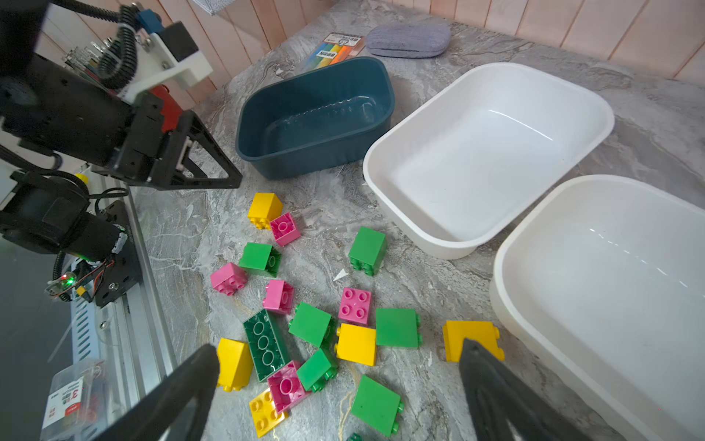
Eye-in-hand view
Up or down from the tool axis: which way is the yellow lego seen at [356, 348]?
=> down
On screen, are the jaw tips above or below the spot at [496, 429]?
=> above
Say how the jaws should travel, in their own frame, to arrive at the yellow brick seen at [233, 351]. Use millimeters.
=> 107 left; 152 down; 113 forward
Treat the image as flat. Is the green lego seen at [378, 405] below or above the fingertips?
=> below
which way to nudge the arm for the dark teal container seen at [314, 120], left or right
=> left
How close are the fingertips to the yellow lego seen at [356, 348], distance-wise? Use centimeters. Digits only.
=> 17.3
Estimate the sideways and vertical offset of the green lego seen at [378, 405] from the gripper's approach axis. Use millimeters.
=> 41 right; 157 down
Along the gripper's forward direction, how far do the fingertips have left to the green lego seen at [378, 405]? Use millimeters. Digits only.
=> 65
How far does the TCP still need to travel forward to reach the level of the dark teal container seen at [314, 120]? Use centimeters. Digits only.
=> 41.3
